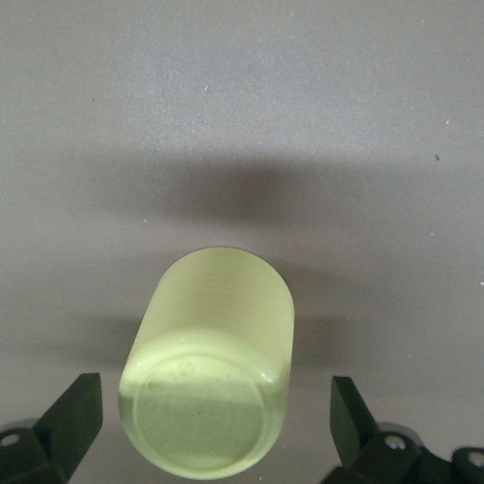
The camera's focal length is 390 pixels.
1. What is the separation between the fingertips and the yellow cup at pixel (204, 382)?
About 4.4 cm from the yellow cup at pixel (204, 382).
